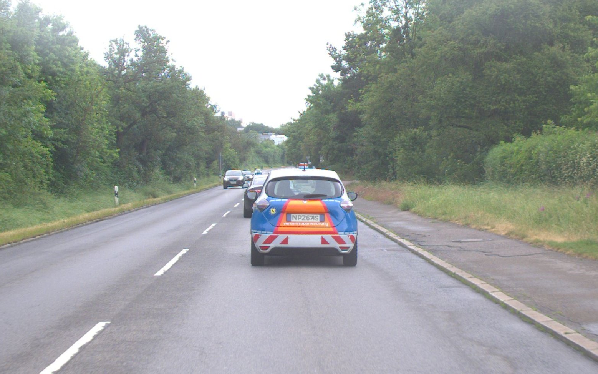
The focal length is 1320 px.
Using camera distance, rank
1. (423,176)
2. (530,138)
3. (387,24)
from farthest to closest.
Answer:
1. (387,24)
2. (423,176)
3. (530,138)

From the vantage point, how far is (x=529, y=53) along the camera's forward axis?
50374 mm

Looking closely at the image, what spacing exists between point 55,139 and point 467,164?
1826 centimetres

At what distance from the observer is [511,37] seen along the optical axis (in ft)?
172

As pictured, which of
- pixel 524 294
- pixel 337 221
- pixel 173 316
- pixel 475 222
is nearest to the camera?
pixel 173 316

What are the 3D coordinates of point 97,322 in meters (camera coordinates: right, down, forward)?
(-2.02, 1.34, 13.17)

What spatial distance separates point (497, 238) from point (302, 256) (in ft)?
25.0

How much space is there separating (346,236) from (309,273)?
3.02 ft

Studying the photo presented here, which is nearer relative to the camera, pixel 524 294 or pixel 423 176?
pixel 524 294

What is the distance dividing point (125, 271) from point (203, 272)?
55.5 inches

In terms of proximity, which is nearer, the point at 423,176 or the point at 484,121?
the point at 484,121

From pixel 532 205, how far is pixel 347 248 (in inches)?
679

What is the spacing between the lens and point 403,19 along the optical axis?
3024 inches

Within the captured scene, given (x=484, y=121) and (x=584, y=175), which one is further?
(x=484, y=121)

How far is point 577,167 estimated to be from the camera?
122 feet

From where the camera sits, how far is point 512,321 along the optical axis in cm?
1323

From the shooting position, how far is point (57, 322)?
13.4 m

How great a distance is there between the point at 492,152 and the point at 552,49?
27.2 ft

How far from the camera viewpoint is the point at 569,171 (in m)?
38.3

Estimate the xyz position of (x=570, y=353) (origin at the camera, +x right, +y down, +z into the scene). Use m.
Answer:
(2.29, 1.39, 11.10)

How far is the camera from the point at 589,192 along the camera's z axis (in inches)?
1286

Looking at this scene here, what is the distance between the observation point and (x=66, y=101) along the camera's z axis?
59.6m

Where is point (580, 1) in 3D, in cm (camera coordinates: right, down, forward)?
(1122, -734, 5254)
